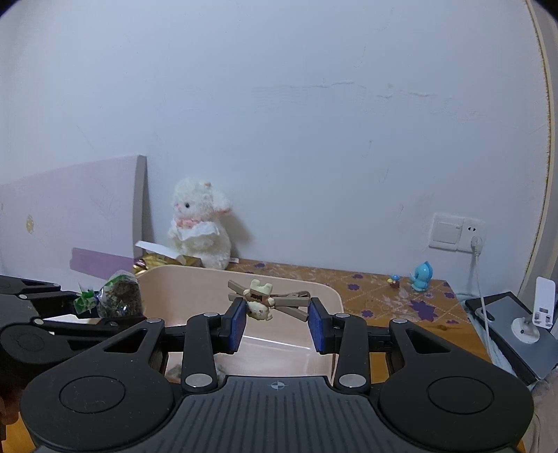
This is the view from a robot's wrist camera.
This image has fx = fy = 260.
- How much is the distance from the herb bag at (120, 296) to the blue figurine at (424, 277) (centimeters)?
- roughly 59.2 cm
- Measure how far the bin at (328, 296) and the cream bear charm at (260, 301) are from each other. Give it in centimeters.
- roughly 23.4 cm
- Guess how far the bin at (328, 296) is from the lens. Give it in centimeters.
- roughly 35.2 cm
- Determine whether point (353, 225) is located at a distance greater than 140 cm from the camera. True or false?
- false
- Now determine: point (324, 107) or the cream bear charm at (260, 301), which is farther from the camera?
- point (324, 107)
